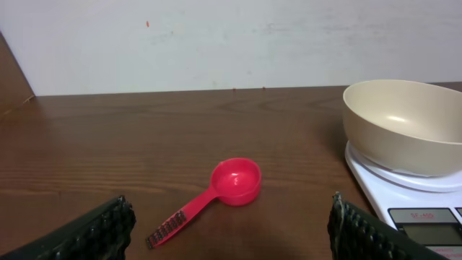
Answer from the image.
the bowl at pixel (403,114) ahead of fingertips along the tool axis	26.0 cm
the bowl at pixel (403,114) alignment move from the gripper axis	26.1 cm to the right and 6.3 cm down
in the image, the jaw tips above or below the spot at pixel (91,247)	above
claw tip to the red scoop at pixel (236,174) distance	22.6 cm
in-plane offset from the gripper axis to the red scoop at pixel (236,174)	0.5 cm to the right and 12.3 cm down
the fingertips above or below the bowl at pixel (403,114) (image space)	below
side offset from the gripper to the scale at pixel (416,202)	20.4 cm to the right
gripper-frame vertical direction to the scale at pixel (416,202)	down
